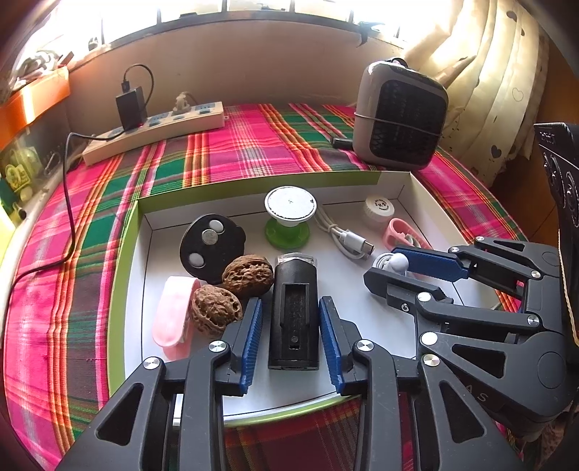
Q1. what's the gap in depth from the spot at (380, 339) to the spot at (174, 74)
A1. 18.7 cm

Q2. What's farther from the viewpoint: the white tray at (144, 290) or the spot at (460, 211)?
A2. the spot at (460, 211)

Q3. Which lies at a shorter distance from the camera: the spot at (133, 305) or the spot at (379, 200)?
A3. the spot at (133, 305)

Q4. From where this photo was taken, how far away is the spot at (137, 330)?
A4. 10.6 cm

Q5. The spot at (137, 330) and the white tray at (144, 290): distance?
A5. 3.2 cm

